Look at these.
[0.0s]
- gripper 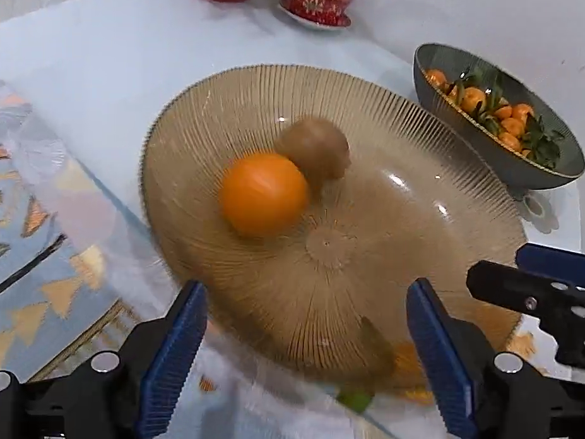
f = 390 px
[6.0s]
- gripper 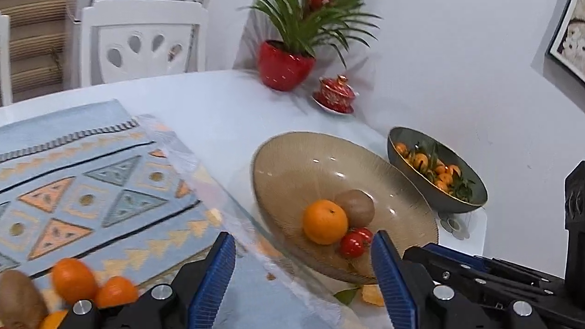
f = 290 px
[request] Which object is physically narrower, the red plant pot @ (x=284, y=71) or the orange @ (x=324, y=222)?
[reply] the orange
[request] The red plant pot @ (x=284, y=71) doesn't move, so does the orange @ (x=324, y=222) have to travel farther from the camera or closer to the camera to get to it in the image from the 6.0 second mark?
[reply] farther
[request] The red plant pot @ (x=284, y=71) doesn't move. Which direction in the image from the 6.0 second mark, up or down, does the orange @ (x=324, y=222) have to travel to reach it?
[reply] up
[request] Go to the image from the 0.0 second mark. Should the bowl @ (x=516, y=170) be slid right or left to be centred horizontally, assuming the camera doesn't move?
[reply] left
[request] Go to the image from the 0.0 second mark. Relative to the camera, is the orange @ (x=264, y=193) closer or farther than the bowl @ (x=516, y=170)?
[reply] closer
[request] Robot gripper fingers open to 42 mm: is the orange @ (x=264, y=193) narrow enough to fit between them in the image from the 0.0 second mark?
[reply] no
